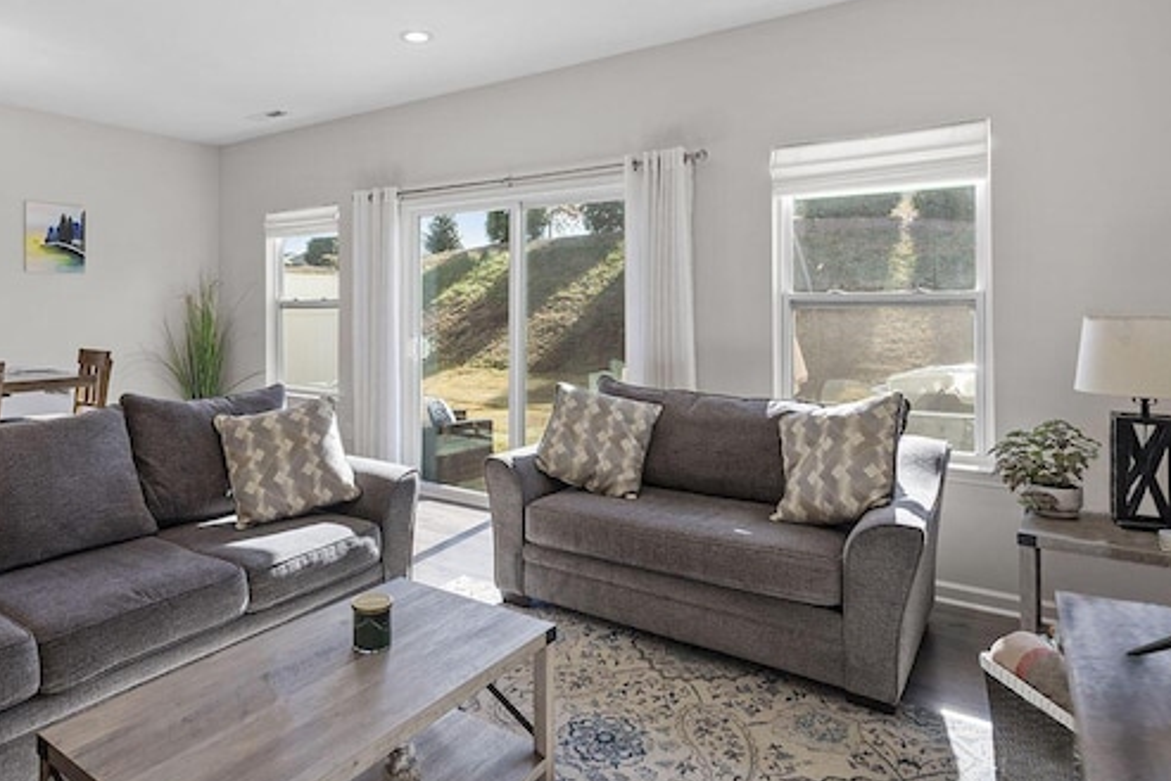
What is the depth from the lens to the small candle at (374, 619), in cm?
176.8
